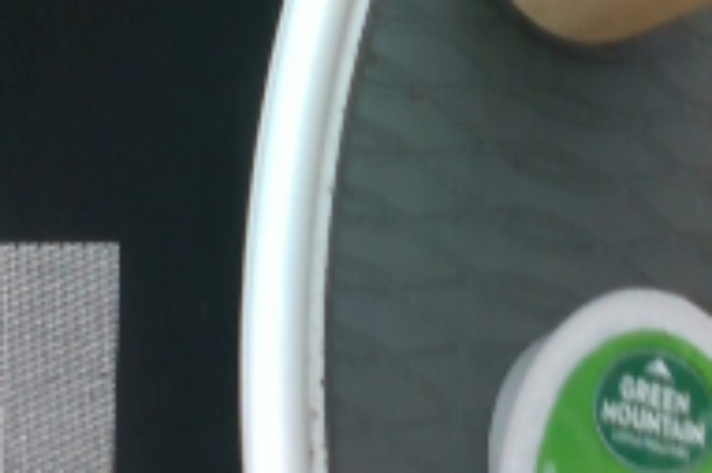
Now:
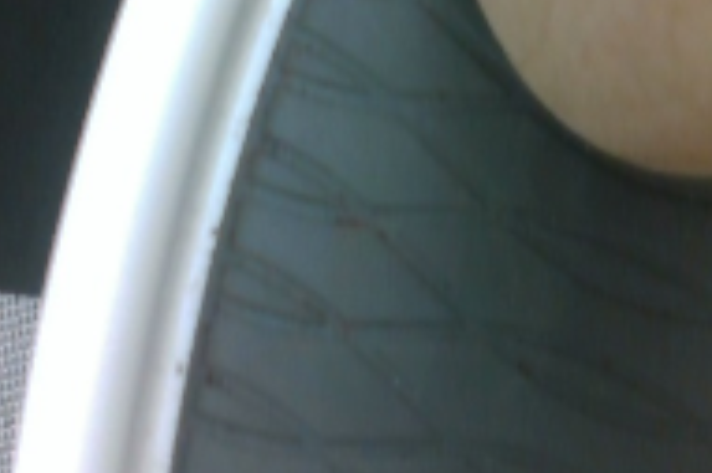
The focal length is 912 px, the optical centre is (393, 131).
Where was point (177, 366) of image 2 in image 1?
[328, 188]
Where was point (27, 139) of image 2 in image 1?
[83, 118]
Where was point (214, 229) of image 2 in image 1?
[343, 108]
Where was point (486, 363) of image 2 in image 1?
[498, 165]
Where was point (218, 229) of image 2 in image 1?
[345, 108]
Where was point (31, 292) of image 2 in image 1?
[95, 237]
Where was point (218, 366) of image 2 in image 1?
[350, 185]
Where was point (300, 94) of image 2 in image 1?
[385, 28]
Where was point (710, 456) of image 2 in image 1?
[620, 197]
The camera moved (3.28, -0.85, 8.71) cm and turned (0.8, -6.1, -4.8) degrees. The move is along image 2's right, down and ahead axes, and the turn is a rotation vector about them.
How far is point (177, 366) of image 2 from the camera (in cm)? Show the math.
Match in image 1: (328, 188)
Lens distortion: small, but non-square pixels can throw off triangulation
Depth by eye ≈ 11.2 cm
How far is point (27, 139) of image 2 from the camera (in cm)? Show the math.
Match in image 1: (83, 118)
Lens distortion: small
Corrected for the turn = (83, 118) rotated by (-0.8, 6.1, 4.8) degrees = (189, 110)
Shift in x = 189 - 27 = 162 px
Pixels from centre = 189 - 393 = -204 px
Depth = (focal length * move right - pixels from centre * move ahead) / shift = (912 * 3.28 - (-204) * 8.71) / 162 = (2991.36 - (-1776.84)) / 162 = 4768.2 / 162 = 29.4 cm
